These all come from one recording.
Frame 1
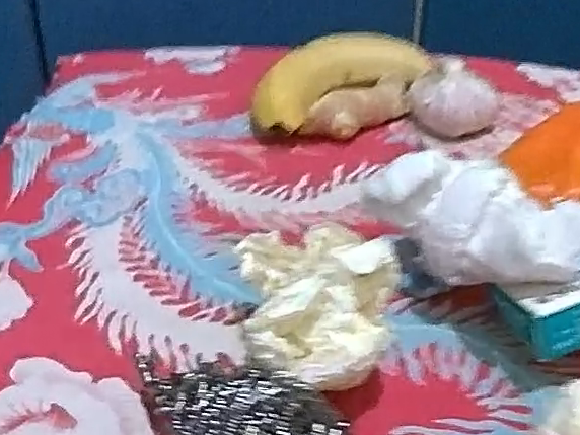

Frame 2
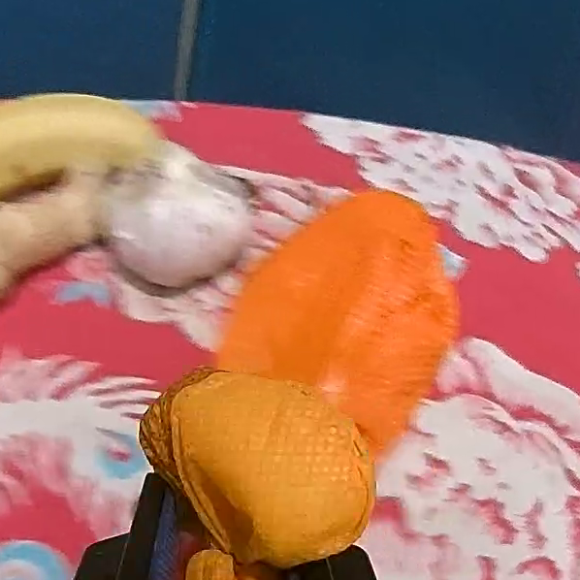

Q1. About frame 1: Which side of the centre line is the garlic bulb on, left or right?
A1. Right.

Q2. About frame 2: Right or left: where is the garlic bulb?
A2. Left.

